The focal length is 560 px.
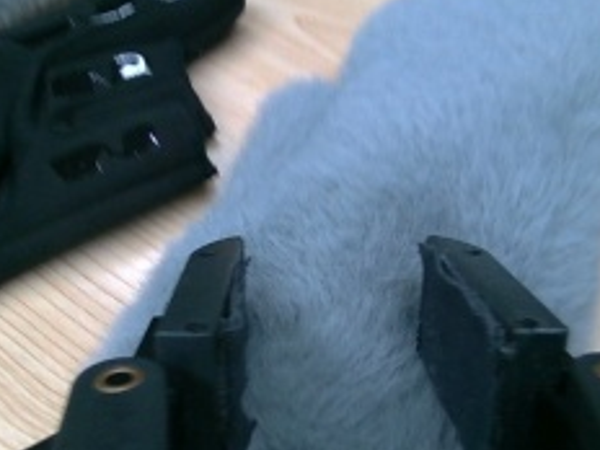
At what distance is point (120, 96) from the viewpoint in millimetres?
164

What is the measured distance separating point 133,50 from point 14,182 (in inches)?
2.13

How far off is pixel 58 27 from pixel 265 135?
0.079m

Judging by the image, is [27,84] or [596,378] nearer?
[596,378]

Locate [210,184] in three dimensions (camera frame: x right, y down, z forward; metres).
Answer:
(-0.026, -0.012, 0.164)

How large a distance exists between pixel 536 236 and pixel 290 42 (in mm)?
113

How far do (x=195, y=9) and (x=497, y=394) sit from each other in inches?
6.14

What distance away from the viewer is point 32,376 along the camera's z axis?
0.133 metres

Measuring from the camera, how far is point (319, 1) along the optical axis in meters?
0.210

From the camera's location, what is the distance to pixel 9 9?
7.96 inches

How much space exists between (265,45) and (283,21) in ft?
0.045

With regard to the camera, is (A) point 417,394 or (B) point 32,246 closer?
(A) point 417,394

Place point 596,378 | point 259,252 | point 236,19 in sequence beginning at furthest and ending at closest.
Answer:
1. point 236,19
2. point 259,252
3. point 596,378

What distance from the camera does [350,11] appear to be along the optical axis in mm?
207

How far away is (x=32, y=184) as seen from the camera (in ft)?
0.491

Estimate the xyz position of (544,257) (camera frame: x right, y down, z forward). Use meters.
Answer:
(0.053, 0.007, 0.124)

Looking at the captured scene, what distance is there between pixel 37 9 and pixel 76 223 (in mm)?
108

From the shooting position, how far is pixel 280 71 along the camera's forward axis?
0.626ft

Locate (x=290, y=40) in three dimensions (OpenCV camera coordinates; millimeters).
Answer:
(-3, -65, 199)

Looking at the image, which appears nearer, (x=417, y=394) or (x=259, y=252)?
(x=417, y=394)

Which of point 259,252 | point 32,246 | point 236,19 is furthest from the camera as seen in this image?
point 236,19

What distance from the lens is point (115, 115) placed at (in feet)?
0.524

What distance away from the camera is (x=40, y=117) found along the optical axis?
6.35 inches
